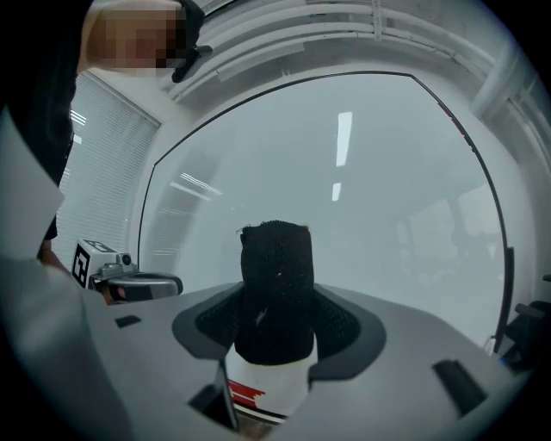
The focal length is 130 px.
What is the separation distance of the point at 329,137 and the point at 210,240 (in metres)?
0.340

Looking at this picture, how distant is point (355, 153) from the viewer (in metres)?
0.204

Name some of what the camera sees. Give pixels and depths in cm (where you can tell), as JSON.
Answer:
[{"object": "eraser", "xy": [276, 276]}, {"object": "whiteboard", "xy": [362, 207], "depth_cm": 18.5}]

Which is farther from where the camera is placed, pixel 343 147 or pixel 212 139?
pixel 212 139

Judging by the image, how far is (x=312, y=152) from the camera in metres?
0.234

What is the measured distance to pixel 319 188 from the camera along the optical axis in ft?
0.708

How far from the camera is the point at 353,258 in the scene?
176 mm

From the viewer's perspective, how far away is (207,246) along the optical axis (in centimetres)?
27.8

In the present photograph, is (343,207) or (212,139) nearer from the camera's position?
(343,207)

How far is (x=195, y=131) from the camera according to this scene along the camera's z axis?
42.7 centimetres

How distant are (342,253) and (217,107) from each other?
1.669m

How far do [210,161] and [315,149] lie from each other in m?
0.292

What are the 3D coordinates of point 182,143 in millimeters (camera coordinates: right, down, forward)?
(-414, -341, 451)

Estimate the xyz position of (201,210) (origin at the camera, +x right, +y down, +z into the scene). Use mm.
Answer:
(-196, -26, 309)

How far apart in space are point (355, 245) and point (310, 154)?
184mm

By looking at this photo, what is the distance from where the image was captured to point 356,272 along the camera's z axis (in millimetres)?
169

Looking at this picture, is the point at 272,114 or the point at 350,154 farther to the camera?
the point at 272,114

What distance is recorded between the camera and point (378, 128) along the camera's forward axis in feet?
0.639
